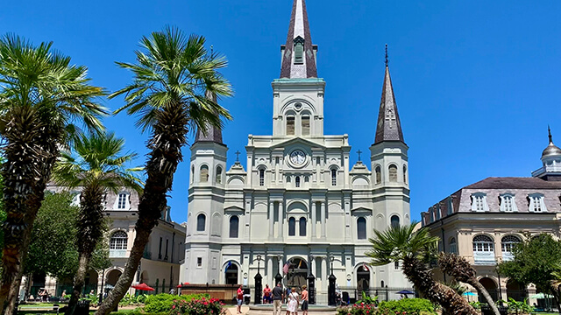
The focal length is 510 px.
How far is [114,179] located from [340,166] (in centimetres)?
3339

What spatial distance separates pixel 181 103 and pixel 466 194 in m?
38.1

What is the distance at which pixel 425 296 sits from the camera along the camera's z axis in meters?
15.4

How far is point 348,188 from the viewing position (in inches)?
2029

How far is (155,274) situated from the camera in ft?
173

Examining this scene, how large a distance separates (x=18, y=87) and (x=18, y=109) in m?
1.18

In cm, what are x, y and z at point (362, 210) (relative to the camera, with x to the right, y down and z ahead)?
(832, 538, 5131)

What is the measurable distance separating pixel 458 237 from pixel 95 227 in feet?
114

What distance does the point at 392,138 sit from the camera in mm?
51812

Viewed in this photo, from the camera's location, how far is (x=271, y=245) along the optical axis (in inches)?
1955

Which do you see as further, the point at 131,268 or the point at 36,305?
the point at 36,305

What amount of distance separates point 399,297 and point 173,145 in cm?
3700

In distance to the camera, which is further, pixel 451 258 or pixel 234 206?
pixel 234 206

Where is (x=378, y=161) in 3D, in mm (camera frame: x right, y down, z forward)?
(10023, 405, 51844)

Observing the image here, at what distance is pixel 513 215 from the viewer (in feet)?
149

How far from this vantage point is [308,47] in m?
59.0

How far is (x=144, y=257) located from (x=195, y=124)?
34634mm

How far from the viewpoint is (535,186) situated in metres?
47.8

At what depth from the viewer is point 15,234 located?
1330 centimetres

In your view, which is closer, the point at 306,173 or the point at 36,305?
the point at 36,305

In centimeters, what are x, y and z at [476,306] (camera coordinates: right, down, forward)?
(1304, 995, 3366)

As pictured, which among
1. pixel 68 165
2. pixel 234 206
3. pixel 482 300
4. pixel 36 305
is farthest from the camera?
pixel 234 206

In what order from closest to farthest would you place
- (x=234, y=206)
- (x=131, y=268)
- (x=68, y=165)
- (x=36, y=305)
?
1. (x=131, y=268)
2. (x=68, y=165)
3. (x=36, y=305)
4. (x=234, y=206)
